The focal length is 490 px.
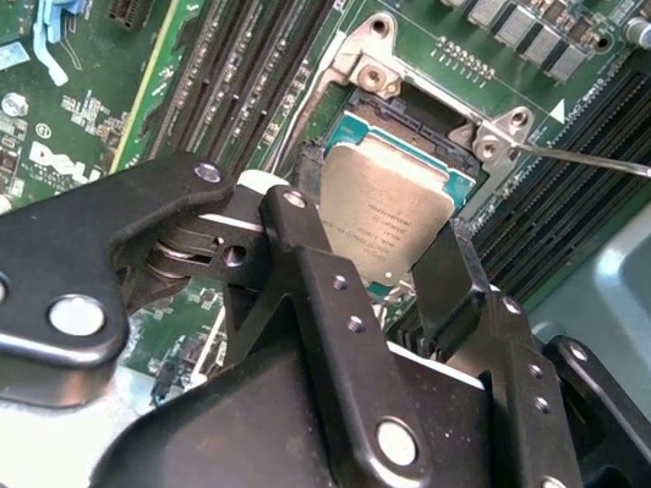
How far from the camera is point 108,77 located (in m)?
0.16

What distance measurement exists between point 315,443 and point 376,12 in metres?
0.13

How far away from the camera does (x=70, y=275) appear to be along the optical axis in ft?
0.21

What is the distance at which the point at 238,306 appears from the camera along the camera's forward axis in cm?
10.8

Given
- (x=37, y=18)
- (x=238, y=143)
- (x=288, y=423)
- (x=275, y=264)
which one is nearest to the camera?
(x=288, y=423)

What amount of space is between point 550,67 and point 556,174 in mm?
40

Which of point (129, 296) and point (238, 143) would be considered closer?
point (129, 296)

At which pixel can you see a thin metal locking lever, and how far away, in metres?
[635,166], 0.116 metres

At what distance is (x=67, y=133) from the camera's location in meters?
0.17

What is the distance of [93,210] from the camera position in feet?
0.26

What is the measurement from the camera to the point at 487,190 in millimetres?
174

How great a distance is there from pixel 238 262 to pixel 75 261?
0.139ft

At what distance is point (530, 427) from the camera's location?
0.254 ft

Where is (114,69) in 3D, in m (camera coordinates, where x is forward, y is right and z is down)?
(0.157, -0.068, -0.057)

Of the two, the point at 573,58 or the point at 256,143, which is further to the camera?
the point at 256,143

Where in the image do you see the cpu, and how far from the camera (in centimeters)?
[381, 215], 14.7 centimeters

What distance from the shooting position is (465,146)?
0.16 m

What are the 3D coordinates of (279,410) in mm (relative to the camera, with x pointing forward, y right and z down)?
(65, -6, 22)

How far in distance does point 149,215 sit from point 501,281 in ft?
0.50
